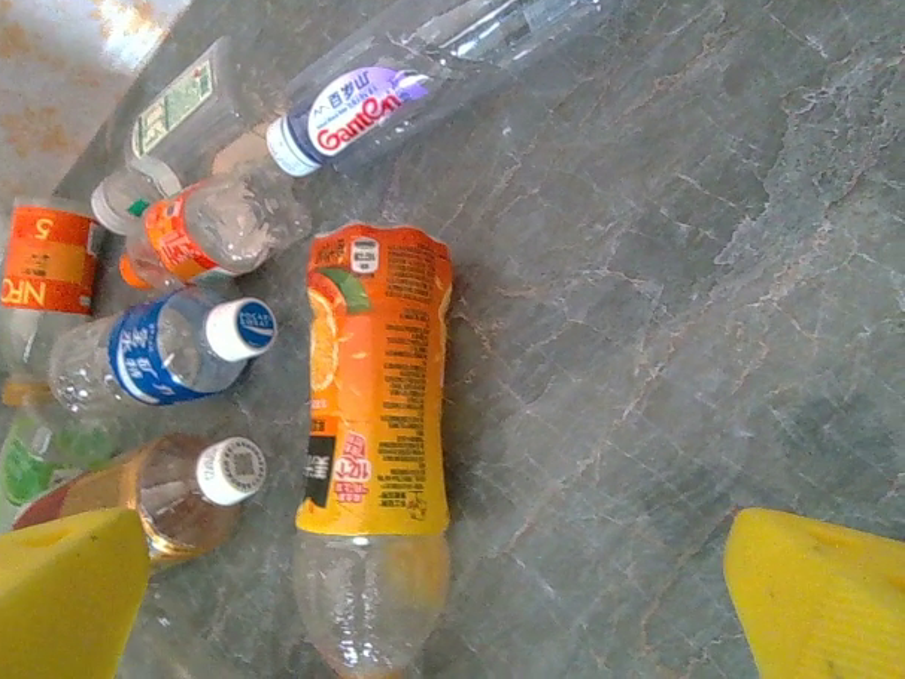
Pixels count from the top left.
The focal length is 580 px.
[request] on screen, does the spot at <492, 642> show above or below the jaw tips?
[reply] below
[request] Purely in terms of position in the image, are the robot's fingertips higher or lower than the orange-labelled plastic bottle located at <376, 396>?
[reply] lower
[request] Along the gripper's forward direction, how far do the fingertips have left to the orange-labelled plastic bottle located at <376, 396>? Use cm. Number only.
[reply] 12.2
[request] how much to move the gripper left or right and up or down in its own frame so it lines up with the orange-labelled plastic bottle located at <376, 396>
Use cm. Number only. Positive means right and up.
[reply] (-2.3, -5.5)
